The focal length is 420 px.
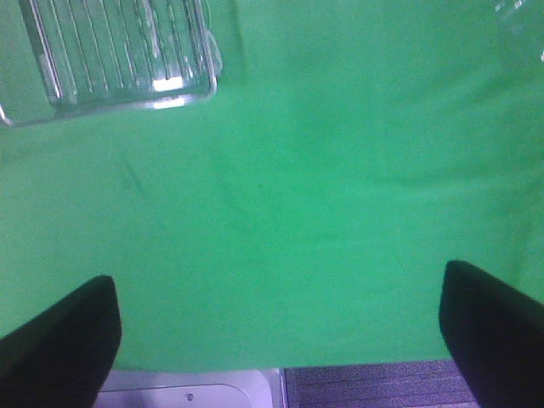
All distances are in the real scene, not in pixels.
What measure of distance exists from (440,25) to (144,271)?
27.6cm

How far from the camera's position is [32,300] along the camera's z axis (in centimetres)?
34.7

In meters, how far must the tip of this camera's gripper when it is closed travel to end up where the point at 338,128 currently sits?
0.20

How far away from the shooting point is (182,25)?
282 millimetres

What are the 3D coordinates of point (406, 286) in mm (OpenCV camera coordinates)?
(104, 75, 331)

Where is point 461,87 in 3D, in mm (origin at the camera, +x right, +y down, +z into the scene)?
(127, -68, 288)

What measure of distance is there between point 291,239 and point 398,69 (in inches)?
5.61

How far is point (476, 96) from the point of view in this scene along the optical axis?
0.29 meters

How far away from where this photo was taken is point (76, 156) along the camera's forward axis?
0.31m

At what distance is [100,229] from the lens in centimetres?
32.7

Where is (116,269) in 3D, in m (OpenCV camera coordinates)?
(-0.123, 0.064, 0.337)

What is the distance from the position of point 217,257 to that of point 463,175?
0.19 meters

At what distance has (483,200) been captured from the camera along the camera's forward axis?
0.31 meters

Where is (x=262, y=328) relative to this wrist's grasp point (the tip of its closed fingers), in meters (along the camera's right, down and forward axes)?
(-0.008, 0.082, 0.227)

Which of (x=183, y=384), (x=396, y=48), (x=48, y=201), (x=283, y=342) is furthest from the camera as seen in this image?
(x=183, y=384)

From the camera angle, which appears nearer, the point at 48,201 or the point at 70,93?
the point at 70,93

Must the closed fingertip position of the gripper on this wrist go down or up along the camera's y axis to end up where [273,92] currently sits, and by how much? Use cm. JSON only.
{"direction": "up", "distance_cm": 9.8}

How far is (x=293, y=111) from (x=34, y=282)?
246 millimetres

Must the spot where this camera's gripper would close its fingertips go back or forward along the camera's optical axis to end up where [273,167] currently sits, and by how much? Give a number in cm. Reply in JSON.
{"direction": "forward", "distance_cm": 18.7}

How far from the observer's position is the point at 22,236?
33.1 centimetres

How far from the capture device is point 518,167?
0.991 feet

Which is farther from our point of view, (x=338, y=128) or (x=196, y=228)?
(x=196, y=228)

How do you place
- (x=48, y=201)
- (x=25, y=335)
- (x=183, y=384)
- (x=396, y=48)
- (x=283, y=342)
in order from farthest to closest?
(x=183, y=384) > (x=283, y=342) > (x=48, y=201) > (x=396, y=48) > (x=25, y=335)

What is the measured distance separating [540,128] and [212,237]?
0.802 feet

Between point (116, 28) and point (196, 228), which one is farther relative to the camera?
point (196, 228)

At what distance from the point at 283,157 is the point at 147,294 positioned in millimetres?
156

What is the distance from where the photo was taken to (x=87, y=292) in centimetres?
10.4
